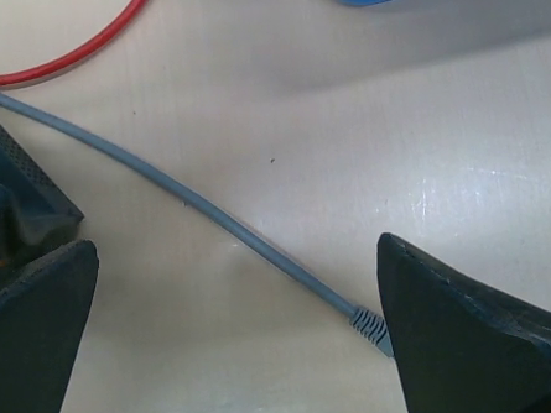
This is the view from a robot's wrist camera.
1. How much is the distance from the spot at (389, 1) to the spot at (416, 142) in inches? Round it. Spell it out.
three inches
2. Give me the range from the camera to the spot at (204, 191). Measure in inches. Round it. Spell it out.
ten inches
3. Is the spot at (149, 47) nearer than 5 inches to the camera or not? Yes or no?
no
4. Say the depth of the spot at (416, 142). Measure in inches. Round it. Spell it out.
nine inches
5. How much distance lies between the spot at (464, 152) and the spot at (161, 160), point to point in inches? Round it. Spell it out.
six inches
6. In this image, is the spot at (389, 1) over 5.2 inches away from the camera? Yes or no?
yes
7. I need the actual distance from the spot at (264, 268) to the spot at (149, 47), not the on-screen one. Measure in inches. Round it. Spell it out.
five inches
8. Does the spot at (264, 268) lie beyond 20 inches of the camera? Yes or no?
no
